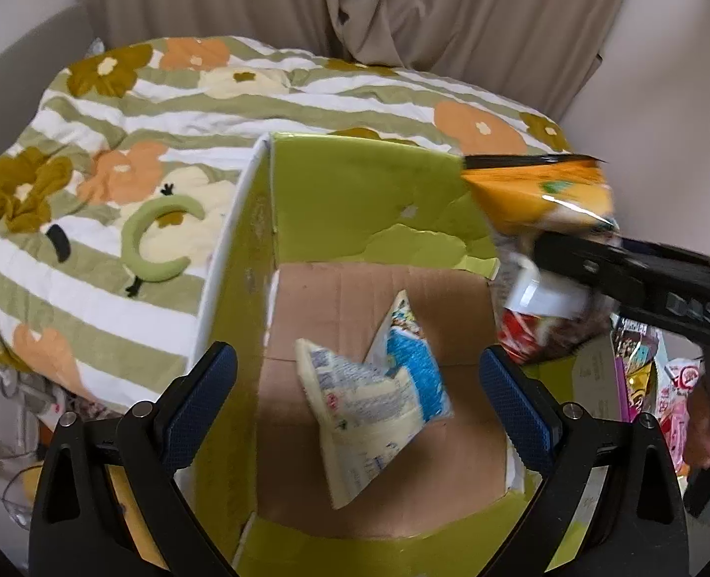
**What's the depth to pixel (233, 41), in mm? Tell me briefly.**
From the viewpoint of this photo, pixel (233, 41) is 734 millimeters away.

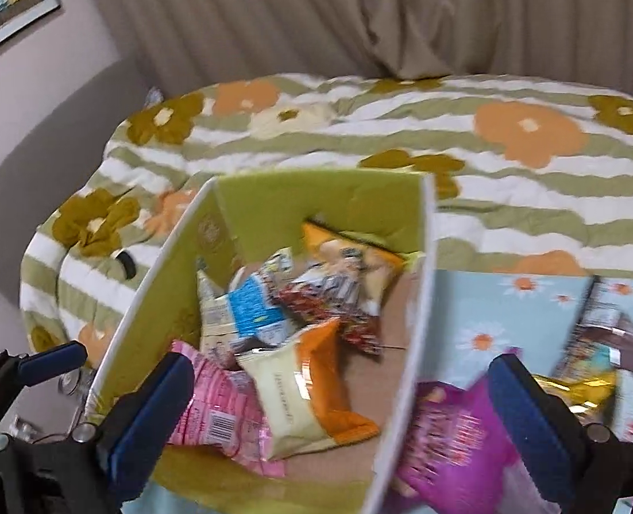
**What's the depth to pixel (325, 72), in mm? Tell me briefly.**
From the viewpoint of this photo, pixel (325, 72) is 1273 millimeters away.

